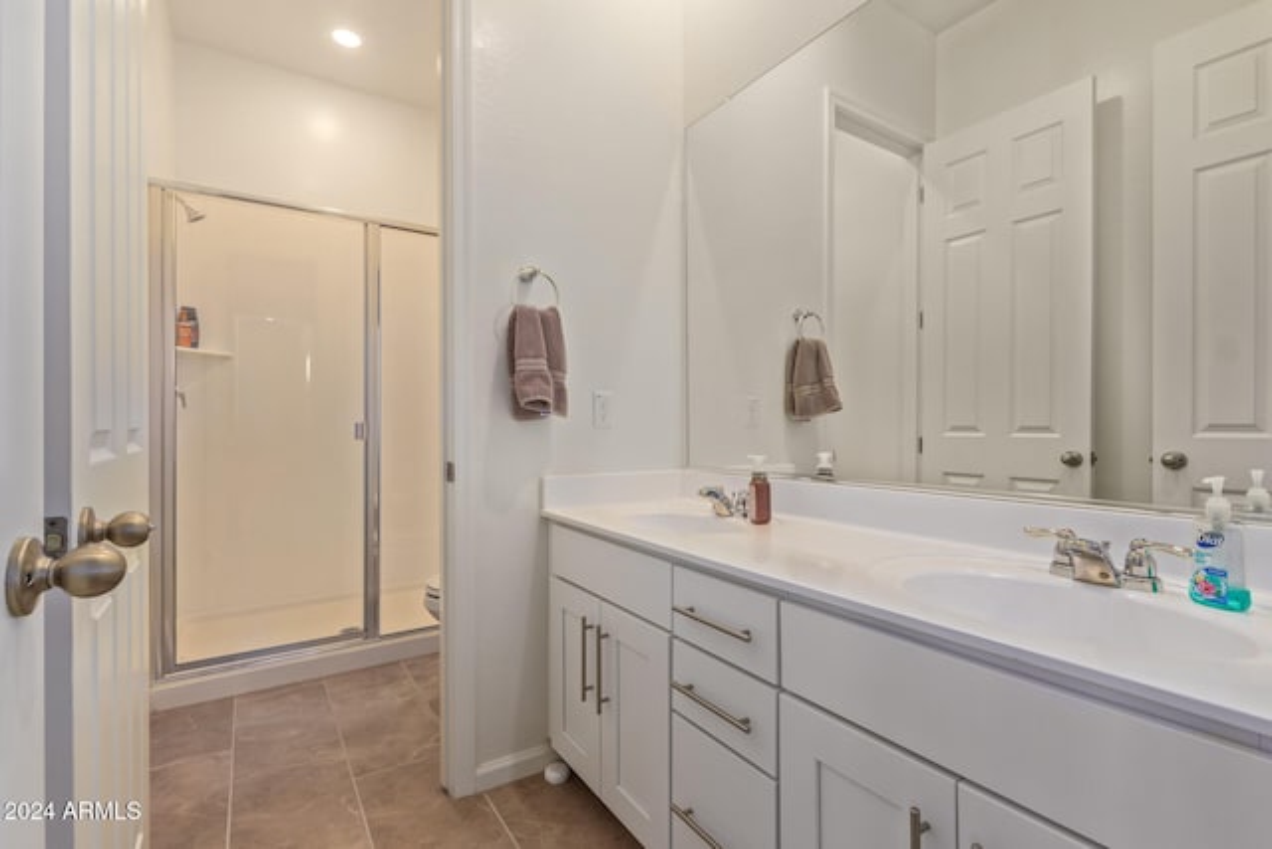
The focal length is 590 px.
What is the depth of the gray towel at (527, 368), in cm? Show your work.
Endpoints: (522, 304), (534, 418)
Physical size ≈ 32.8 cm
Size in the image = sqrt((534 - 522)^2 + (418 - 304)^2) = 115 px
Depth = focal length * physical size / size in the image = 590 * 32.8 / 115 = 168.3 cm
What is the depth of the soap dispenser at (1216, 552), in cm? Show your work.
Endpoints: (1220, 475), (1219, 609)
Physical size ≈ 19.1 cm
Size in the image = sqrt((1220 - 1219)^2 + (609 - 475)^2) = 134 px
Depth = focal length * physical size / size in the image = 590 * 19.1 / 134 = 84.1 cm
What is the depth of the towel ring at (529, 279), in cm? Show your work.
Endpoints: (516, 275), (560, 292)
Physical size ≈ 13.9 cm
Size in the image = sqrt((560 - 516)^2 + (292 - 275)^2) = 47 px
Depth = focal length * physical size / size in the image = 590 * 13.9 / 47 = 174.5 cm
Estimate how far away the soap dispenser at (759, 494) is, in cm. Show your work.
Endpoints: (760, 455), (759, 525)
Physical size ≈ 18.9 cm
Size in the image = sqrt((760 - 759)^2 + (525 - 455)^2) = 70 px
Depth = focal length * physical size / size in the image = 590 * 18.9 / 70 = 159.3 cm
